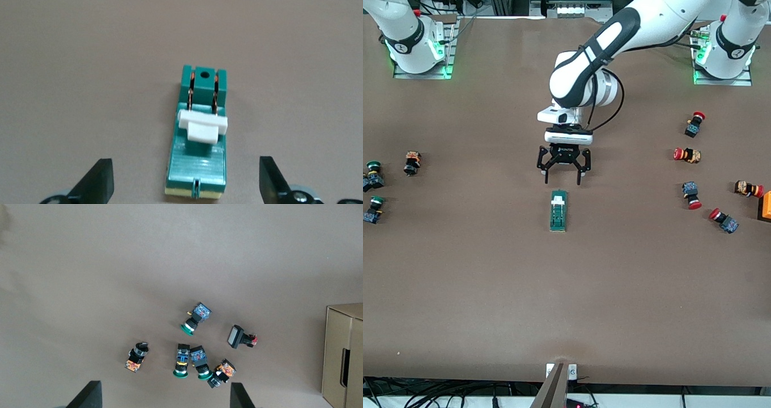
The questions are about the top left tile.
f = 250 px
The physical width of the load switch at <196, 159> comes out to 4.1cm.
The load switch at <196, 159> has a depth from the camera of 18.3cm.
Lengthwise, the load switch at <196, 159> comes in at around 10.8cm.
